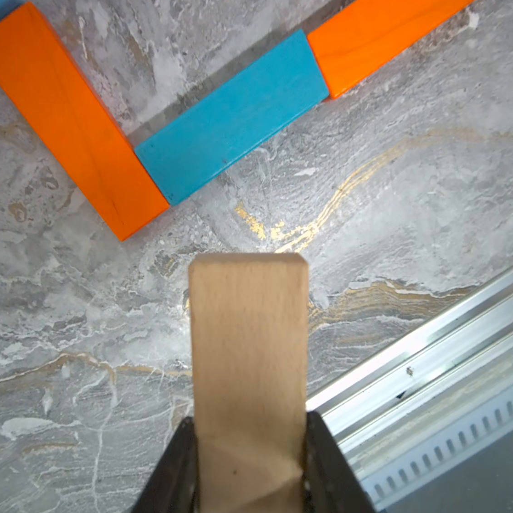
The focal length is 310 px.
Input: real length of the light blue bar at (271,93) in cm?
Output: 8.9 centimetres
Input: Confirm or deny: the orange bar at (28,61) is wider than 6 centimetres. Write 1 for yes and 0 for no.
Output: 0
